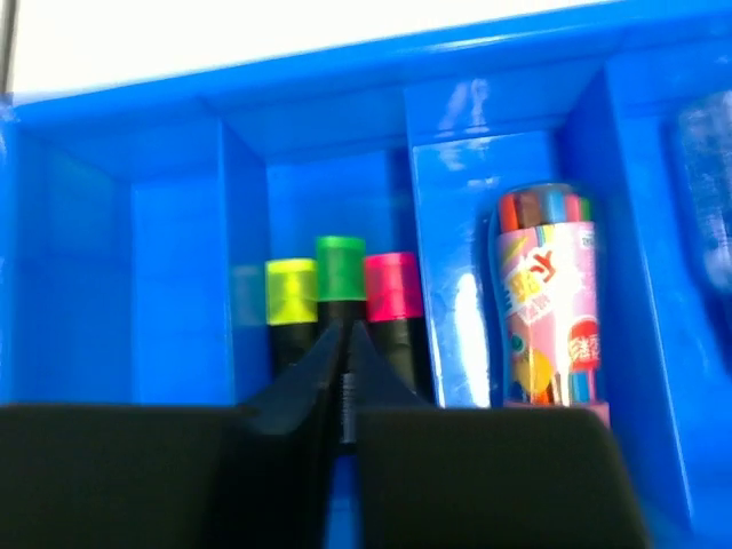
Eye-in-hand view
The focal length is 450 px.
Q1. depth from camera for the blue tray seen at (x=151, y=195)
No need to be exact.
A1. 10 inches

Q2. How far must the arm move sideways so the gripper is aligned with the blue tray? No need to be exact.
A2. 5 inches left

